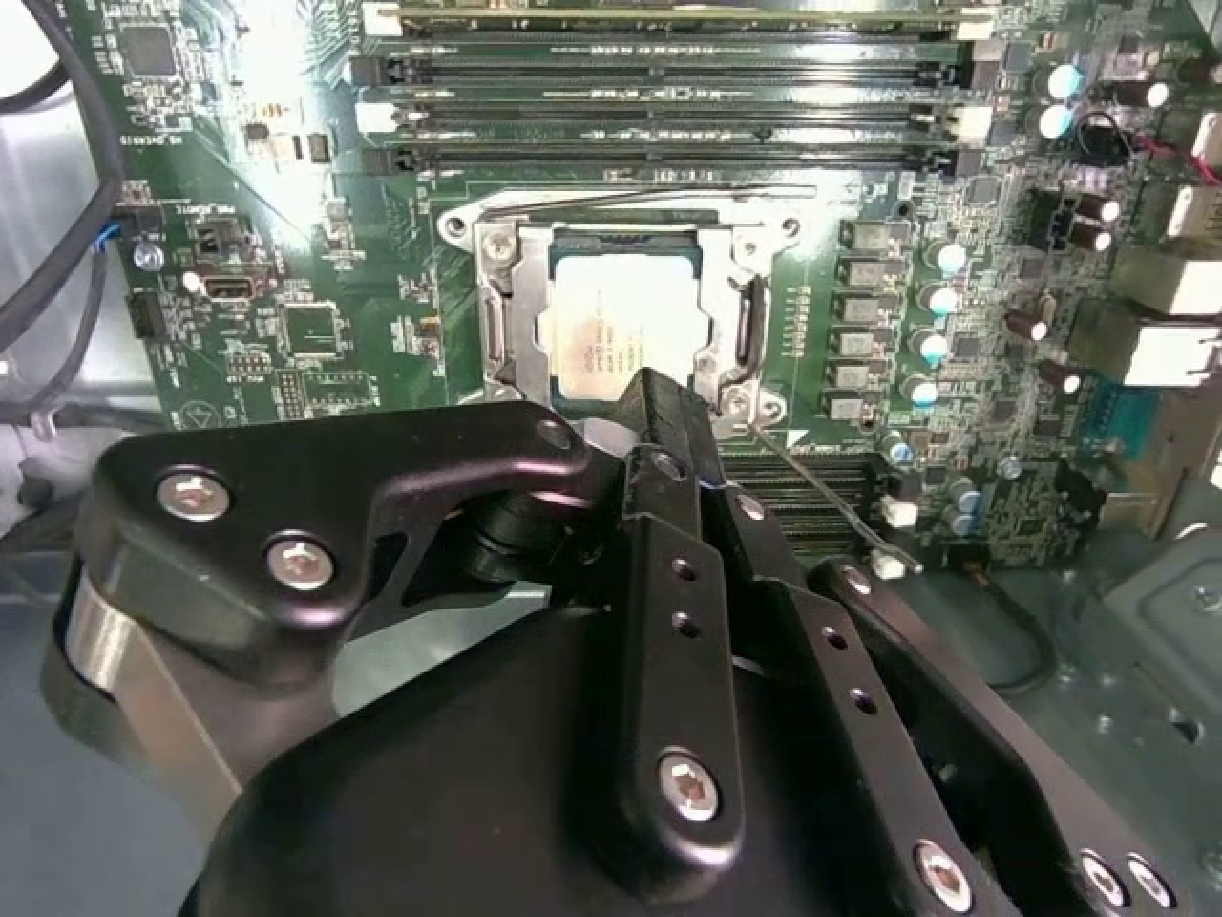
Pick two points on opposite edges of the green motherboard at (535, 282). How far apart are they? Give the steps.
Actual size: about 29.2 cm
Opposite edges: (130, 282), (1137, 282)
Size in the image = 1137 - 130 = 1007 px
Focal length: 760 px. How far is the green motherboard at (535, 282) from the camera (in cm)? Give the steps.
Depth = focal length * actual size / size in the image = 760 * 29.2 / 1007 = 22.0 cm
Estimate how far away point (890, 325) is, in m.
0.230
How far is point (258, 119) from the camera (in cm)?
20.1
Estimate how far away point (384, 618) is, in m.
0.096
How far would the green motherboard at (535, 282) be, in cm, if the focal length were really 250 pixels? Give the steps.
Depth = focal length * actual size / size in the image = 250 * 29.2 / 1007 = 7.2 cm
